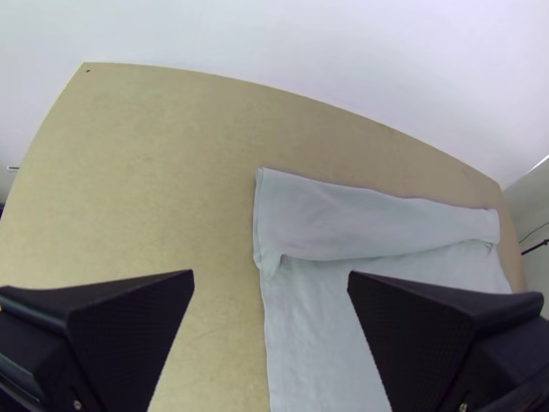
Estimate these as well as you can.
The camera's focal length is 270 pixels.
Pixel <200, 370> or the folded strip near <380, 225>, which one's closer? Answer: Pixel <200, 370>
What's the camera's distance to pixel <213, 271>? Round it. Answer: About 26 cm
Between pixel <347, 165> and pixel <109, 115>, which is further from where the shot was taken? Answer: Pixel <347, 165>
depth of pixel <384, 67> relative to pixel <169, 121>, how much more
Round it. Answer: About 8 cm
